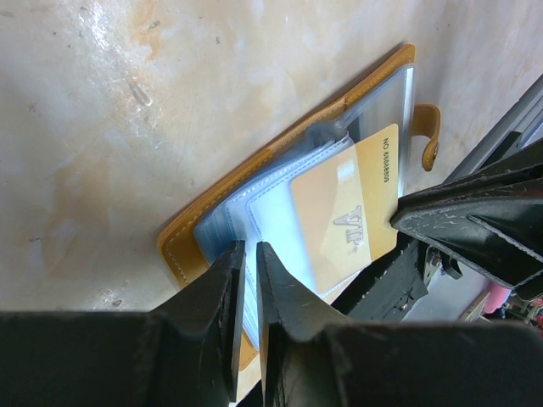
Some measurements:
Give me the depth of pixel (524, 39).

approximately 32.2 centimetres

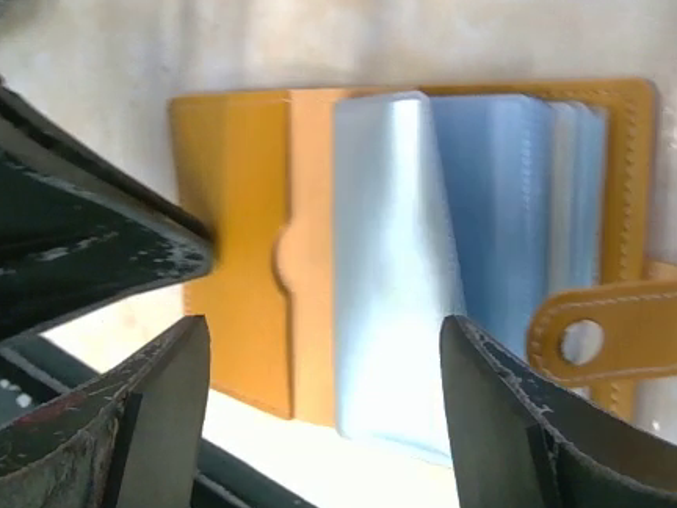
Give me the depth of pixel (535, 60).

approximately 16.5 centimetres

